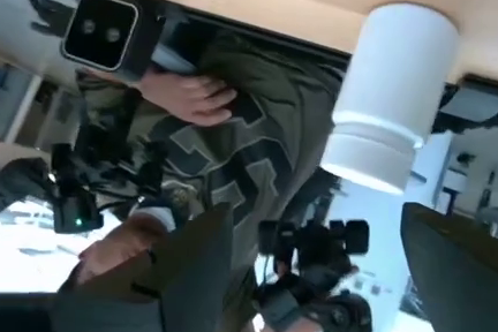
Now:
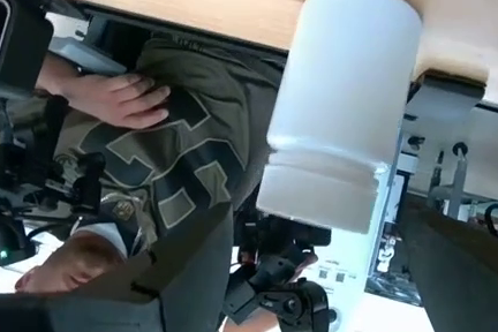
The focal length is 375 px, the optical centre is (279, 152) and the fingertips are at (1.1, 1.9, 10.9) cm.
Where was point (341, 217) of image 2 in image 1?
[386, 173]
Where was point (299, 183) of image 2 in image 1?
[356, 146]
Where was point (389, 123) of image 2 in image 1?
[426, 107]
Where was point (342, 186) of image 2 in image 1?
[388, 150]
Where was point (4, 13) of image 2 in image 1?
[133, 16]
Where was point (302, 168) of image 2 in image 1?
[359, 136]
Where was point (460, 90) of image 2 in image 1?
[493, 92]
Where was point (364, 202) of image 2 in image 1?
[403, 166]
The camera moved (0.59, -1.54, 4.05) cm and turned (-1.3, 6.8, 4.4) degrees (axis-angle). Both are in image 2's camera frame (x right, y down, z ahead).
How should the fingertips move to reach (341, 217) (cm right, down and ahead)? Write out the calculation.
Match in image 1: (386, 173)
Lens distortion: small
Corrected for the turn = (386, 173) rotated by (1.3, -6.8, -4.4) degrees = (340, 158)
Disparity in y = 158 − 217 = -59 px
Pixels from centre = 158 − 152 = 6 px
Depth = (focal length × move down − pixels from centre × move ahead) ÷ disparity = (375 × (-1.54) − 6 × 4.05) ÷ (-59) = (-577.5 − 24.3) ÷ (-59) = -601.8 ÷ (-59) = 10.2 cm
Right of the camera = (x − centre x) × depth ÷ focal length = (341 − 279) × 10.2 ÷ 375 = 1.7 cm
Down from the camera = (y − centre y) × depth ÷ focal length = (217 − 152) × 10.2 ÷ 375 = 1.8 cm
Offset = (right, down, depth) − fingertips = (1.7, 1.8, 10.2) − (1.1, 1.9, 10.9) = (0.6, -0.1, -0.7) cm
If I closed now, would that point be between the fingertips? yes
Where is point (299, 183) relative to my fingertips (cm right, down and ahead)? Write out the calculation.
Match in image 1: (356, 146)
Lens distortion: small
Corrected for the turn = (356, 146) rotated by (1.3, -6.8, -4.4) degrees = (310, 134)
Disparity in y = 134 − 183 = -49 px
Pixels from centre = 134 − 152 = -18 px
Depth = (focal length × move down − pixels from centre × move ahead) ÷ disparity = (375 × (-1.54) − (-18) × 4.05) ÷ (-49) = (-577.5 − (-72.9)) ÷ (-49) = -504.6 ÷ (-49) = 10.3 cm
Right of the camera = (x − centre x) × depth ÷ focal length = (299 − 279) × 10.3 ÷ 375 = 0.5 cm
Down from the camera = (y − centre y) × depth ÷ focal length = (183 − 152) × 10.3 ÷ 375 = 0.9 cm
Offset = (right, down, depth) − fingertips = (0.5, 0.9, 10.3) − (1.1, 1.9, 10.9) = (-0.6, -1.0, -0.6) cm
If I closed now, would that point be between the fingertips? maybe
